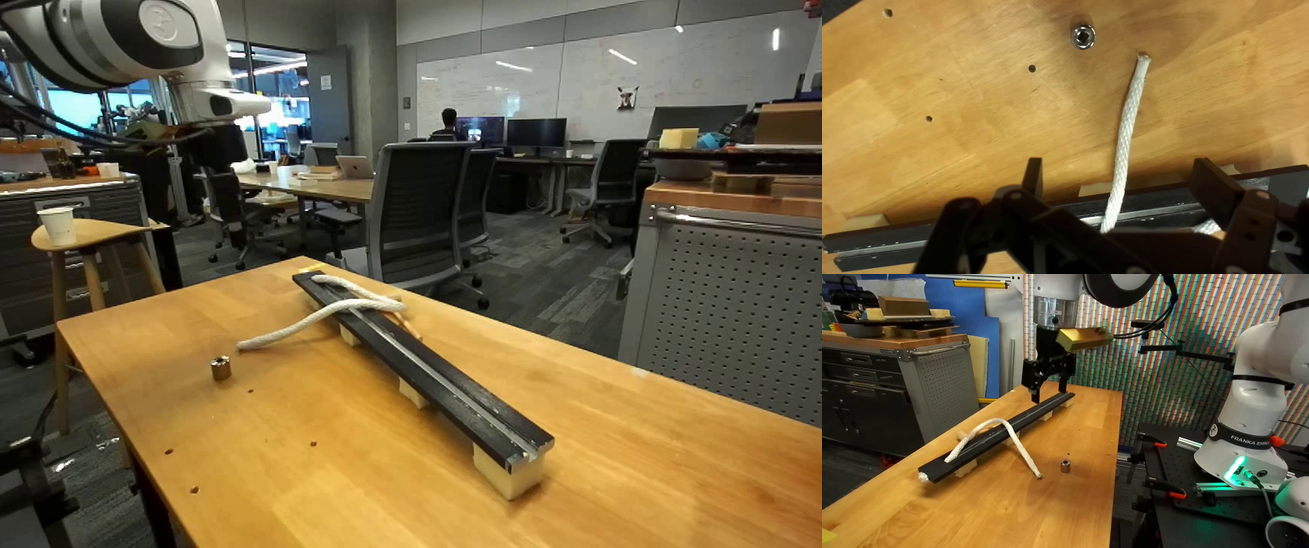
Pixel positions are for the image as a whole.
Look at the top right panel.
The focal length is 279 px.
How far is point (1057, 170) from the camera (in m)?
0.42
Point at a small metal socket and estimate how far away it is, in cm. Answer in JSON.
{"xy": [1083, 37], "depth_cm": 31.4}
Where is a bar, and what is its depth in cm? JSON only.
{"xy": [1157, 199], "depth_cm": 36.8}
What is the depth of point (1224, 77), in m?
0.35
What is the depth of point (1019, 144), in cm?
40.2
